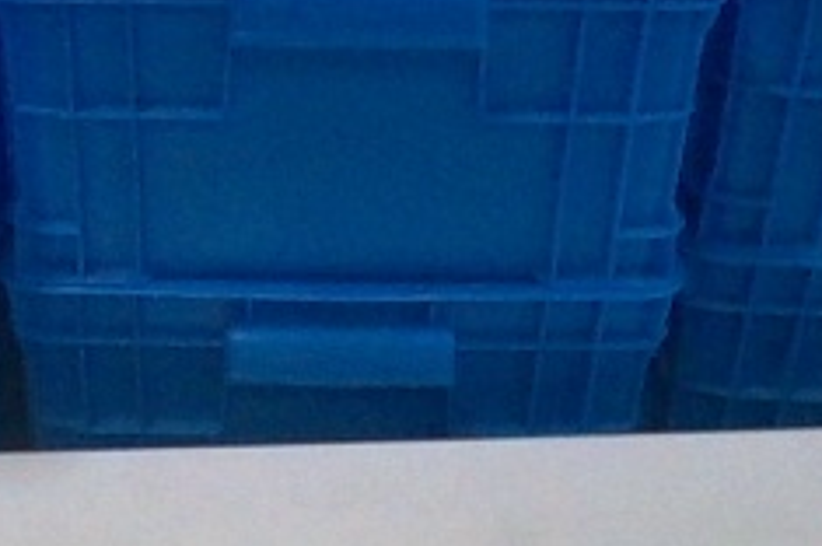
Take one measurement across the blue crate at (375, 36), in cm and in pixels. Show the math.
Real size ≈ 29.3 cm
Endpoints: (1, 36), (704, 36)
Size in the image = 704 - 1 = 703 px
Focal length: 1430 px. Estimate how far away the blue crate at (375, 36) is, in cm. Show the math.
Distance = focal length × real size / size in the image = 1430 × 29.3 / 703 = 59.6 cm
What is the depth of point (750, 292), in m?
0.689
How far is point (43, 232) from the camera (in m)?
0.630
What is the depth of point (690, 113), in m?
0.680
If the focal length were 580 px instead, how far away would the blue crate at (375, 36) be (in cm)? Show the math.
Distance = focal length × real size / size in the image = 580 × 29.3 / 703 = 24.2 cm
